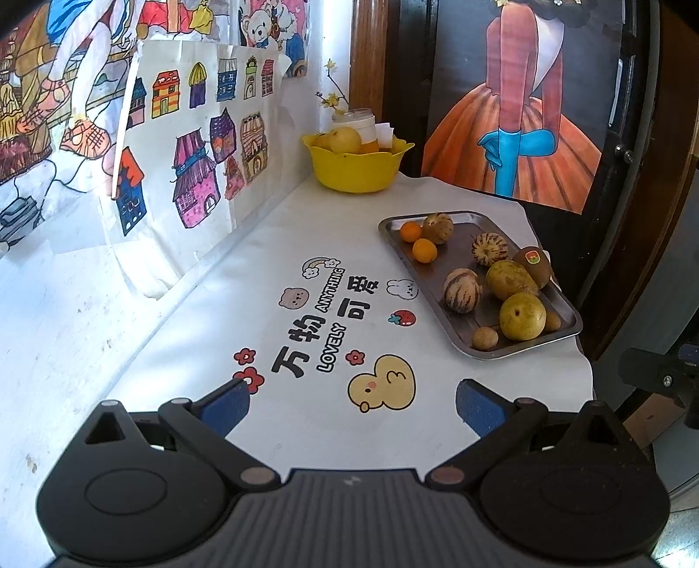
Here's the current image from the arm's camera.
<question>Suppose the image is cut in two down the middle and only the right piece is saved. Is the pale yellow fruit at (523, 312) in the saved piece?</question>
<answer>yes</answer>
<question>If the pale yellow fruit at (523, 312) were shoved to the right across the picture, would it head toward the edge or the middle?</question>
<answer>the edge</answer>
